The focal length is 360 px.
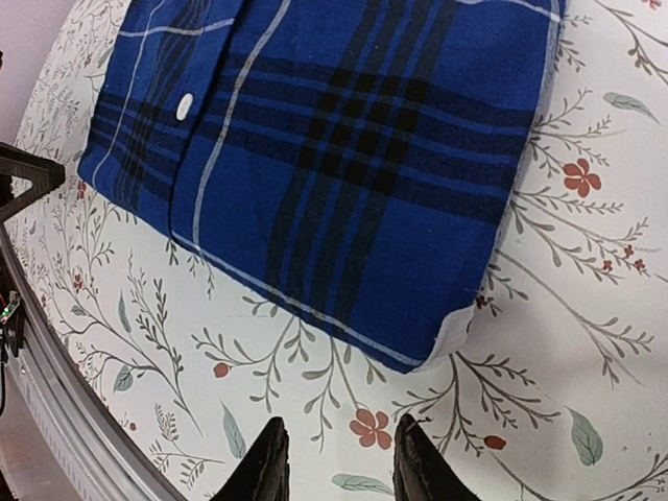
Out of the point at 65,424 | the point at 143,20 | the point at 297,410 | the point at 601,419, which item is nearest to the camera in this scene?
the point at 601,419

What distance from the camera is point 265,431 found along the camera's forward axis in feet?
0.269

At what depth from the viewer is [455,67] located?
9.7cm

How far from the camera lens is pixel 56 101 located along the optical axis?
0.305 metres

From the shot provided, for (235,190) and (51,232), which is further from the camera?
(51,232)

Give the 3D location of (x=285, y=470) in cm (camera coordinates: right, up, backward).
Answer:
(-1.5, -6.4, -8.8)

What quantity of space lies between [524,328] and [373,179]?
72 mm

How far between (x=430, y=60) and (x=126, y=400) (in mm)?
252

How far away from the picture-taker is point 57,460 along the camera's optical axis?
0.829 ft

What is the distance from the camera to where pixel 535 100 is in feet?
0.297

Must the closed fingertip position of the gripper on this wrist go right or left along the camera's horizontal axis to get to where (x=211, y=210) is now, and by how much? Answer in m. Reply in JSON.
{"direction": "left", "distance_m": 0.048}

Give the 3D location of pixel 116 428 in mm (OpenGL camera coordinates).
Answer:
(-158, -129, -200)

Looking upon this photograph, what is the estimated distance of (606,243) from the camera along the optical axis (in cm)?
9.8

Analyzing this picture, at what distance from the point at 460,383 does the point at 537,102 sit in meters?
0.098

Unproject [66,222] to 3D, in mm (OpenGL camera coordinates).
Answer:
(-236, 23, -249)

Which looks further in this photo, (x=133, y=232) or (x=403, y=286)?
(x=133, y=232)

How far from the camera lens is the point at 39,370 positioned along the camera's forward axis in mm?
270

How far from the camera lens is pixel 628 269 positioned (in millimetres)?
94

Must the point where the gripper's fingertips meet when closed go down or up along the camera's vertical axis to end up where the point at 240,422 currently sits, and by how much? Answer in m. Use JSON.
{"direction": "down", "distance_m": 0.031}

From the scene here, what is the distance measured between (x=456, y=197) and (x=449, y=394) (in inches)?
2.79

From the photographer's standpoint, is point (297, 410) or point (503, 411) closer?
point (503, 411)

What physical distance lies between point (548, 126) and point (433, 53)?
0.167 ft

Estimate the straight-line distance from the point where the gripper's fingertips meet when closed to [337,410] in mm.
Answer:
43

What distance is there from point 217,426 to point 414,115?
166mm

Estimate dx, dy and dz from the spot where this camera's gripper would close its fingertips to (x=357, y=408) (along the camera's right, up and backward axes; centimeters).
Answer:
(0.7, -1.1, -3.8)

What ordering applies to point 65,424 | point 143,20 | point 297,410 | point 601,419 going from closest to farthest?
point 601,419 < point 297,410 < point 143,20 < point 65,424

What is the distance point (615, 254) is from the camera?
0.097 meters
